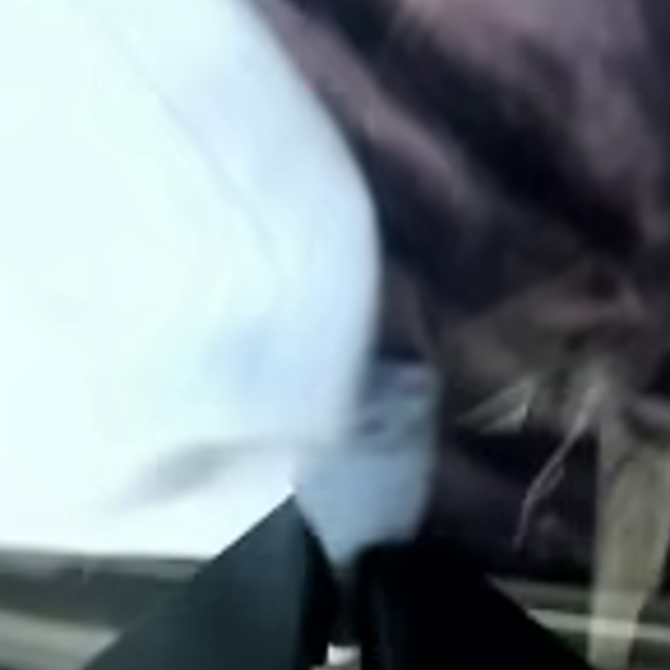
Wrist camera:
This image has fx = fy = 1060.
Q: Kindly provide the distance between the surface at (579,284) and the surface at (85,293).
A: Around 8.1 centimeters, point to point.
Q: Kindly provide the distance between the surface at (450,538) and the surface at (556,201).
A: Around 8.8 centimeters, point to point.
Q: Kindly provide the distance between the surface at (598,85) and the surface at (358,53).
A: Around 2.7 centimeters, point to point.
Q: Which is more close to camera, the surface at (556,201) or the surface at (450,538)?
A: Looks like the surface at (556,201).
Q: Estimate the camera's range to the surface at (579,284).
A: 13.6 centimeters or so.
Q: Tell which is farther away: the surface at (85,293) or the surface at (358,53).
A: The surface at (85,293) is further.
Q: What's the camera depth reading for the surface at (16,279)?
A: 17.7 centimeters or so.
